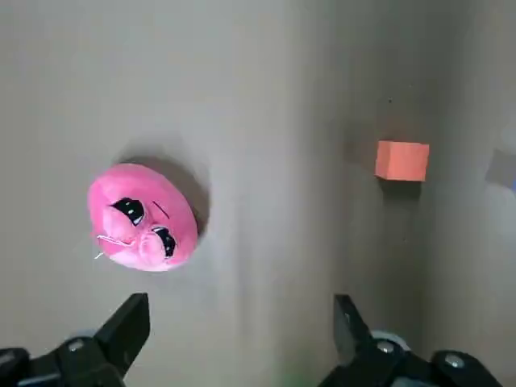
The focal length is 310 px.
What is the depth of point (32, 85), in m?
0.536
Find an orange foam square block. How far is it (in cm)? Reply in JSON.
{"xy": [400, 160], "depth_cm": 50.9}
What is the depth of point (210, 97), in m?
0.540
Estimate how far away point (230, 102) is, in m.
0.542
